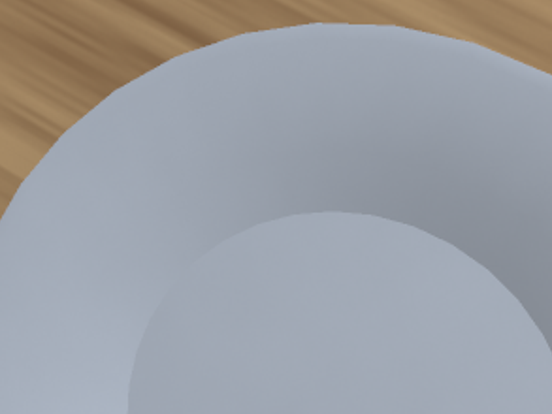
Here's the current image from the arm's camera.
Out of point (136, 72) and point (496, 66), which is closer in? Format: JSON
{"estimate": "point (496, 66)"}
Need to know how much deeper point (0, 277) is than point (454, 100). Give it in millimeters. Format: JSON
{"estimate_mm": 30}
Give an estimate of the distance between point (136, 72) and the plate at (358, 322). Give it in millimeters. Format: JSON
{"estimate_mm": 79}
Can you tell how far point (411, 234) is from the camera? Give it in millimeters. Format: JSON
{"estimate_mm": 195}
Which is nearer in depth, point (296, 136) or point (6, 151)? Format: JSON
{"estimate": "point (296, 136)"}
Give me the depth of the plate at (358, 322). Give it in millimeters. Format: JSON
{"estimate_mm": 199}
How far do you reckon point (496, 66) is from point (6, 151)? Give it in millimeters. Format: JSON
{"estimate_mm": 122}
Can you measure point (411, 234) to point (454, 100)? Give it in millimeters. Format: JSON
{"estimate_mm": 32}
